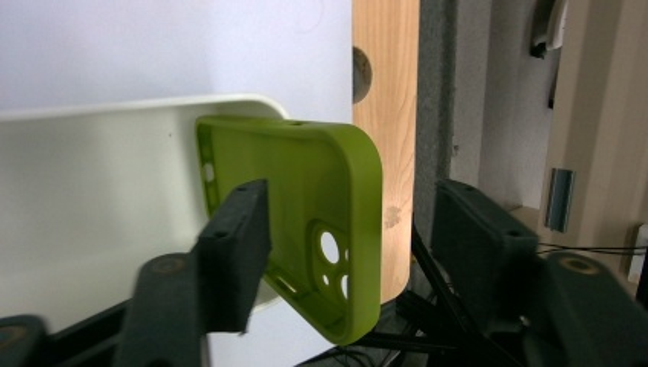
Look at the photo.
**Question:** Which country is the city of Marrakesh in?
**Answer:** Morocco

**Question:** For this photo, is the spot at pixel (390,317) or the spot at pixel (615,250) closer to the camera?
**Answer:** the spot at pixel (615,250)

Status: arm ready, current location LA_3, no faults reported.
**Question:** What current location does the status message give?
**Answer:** LA_3

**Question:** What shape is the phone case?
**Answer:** It is a rectangle with rounded corners and raised edges.

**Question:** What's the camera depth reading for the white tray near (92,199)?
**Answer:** roughly 0.188 metres

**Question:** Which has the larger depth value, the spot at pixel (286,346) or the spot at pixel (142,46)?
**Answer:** the spot at pixel (286,346)

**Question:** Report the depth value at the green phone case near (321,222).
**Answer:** roughly 0.124 metres

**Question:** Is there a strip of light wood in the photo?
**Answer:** Yes, there is.

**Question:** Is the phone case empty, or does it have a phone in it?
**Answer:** It's empty.

